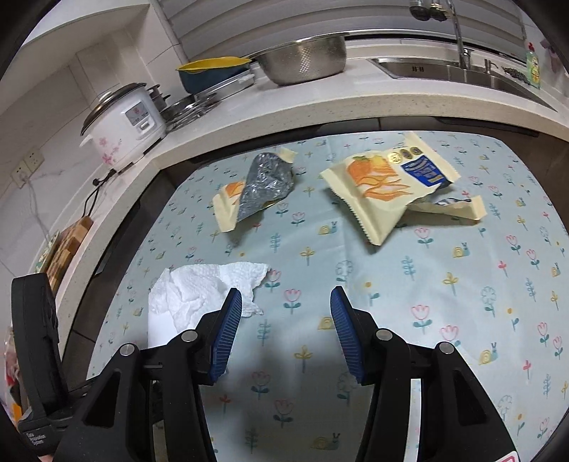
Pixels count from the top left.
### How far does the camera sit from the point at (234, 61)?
approx. 65.5 centimeters

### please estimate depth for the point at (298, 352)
approx. 15.5 centimeters

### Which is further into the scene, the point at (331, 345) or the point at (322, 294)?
the point at (322, 294)

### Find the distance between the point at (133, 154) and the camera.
approx. 48.5 centimeters

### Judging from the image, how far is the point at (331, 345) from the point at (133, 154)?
approx. 66.0 centimeters

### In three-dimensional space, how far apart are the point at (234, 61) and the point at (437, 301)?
approx. 97.6 centimeters

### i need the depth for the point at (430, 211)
approx. 17.4 centimeters

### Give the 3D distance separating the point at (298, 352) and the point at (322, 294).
approx. 5.4 centimeters

